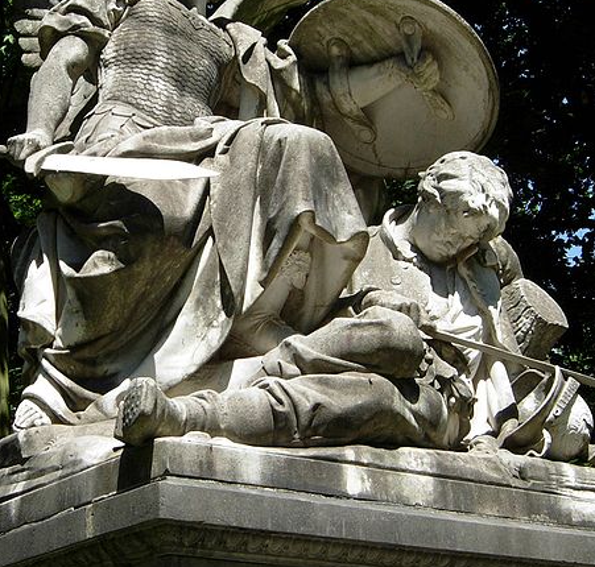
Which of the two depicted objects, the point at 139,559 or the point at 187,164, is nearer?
the point at 139,559

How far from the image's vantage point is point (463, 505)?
5.00m

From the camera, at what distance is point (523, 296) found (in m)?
6.23

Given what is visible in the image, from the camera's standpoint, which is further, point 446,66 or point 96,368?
point 446,66

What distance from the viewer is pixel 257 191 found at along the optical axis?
540 cm

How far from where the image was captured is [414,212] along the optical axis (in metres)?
6.15

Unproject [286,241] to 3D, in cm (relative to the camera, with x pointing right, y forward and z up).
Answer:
(-4, 528, 16)

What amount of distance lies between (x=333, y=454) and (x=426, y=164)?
2344mm

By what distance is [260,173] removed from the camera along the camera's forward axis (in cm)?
541

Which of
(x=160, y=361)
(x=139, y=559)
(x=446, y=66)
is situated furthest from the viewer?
(x=446, y=66)

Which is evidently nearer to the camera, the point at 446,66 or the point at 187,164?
the point at 187,164

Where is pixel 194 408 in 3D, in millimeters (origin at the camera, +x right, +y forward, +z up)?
(-332, 4570, -402)

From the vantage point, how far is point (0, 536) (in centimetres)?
496

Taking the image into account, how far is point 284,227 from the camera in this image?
5270 millimetres

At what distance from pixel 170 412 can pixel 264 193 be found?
1.23m

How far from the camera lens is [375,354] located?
495 cm

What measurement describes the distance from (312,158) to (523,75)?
28.8ft

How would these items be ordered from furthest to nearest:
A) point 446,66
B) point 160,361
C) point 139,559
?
point 446,66, point 160,361, point 139,559

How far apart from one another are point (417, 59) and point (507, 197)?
79cm

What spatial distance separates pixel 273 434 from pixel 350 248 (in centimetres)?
99

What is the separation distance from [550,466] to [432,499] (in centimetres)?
75

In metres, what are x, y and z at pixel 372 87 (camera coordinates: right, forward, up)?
(0.35, 6.46, 0.90)

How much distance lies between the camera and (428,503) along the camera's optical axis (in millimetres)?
4896
